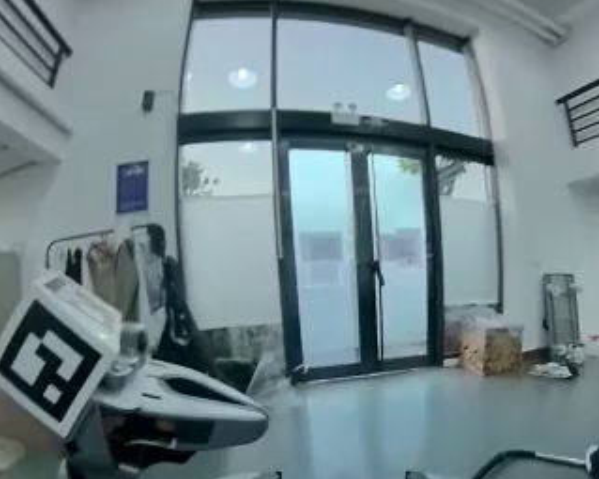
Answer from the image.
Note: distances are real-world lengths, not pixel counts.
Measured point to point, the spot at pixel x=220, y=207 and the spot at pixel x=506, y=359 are 129.6 inches apart.
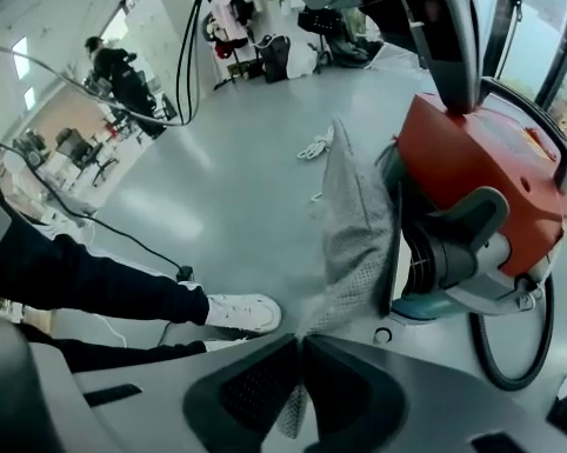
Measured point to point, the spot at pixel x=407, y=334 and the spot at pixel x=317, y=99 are 52.0 inches apart.
